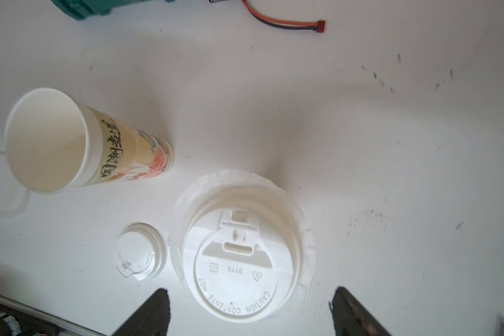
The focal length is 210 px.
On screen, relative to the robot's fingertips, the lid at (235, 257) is higher.
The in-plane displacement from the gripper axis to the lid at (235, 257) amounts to 10 mm to the left and 27 mm down.
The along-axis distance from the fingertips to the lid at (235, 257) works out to 51 mm.
